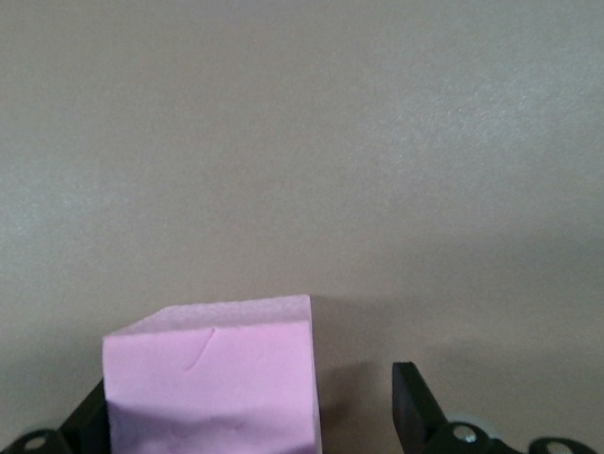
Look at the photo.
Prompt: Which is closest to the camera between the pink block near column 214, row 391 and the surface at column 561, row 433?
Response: The pink block near column 214, row 391

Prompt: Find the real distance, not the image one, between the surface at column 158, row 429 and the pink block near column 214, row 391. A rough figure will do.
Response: 2 cm

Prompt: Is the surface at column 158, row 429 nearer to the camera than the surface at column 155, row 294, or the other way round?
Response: The surface at column 158, row 429

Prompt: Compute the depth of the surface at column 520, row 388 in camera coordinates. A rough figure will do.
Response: 18 cm

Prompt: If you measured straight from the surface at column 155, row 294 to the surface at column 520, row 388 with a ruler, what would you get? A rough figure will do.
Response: 16 cm

